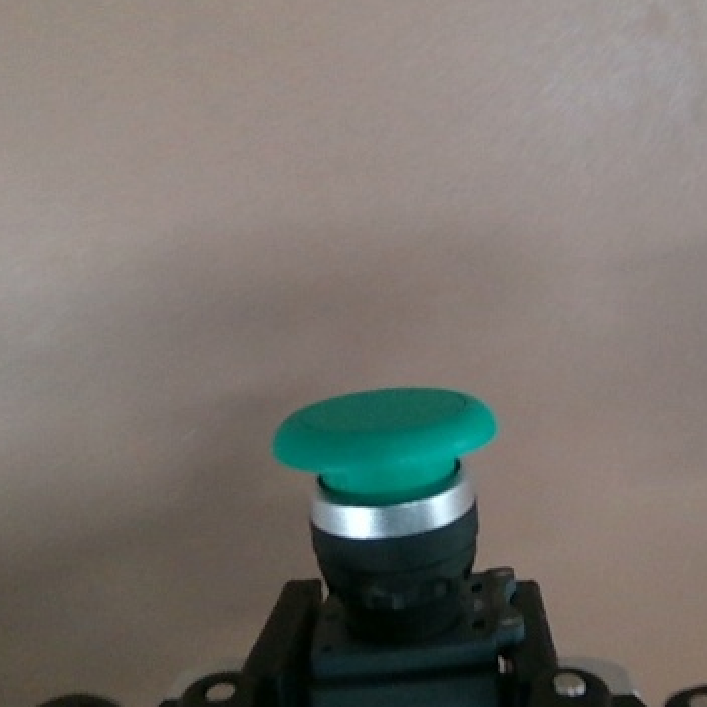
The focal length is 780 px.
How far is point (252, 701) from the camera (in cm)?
11.5
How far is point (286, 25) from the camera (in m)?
0.247
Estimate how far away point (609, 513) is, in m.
0.283
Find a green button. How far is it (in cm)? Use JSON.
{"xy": [384, 446], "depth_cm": 12.6}
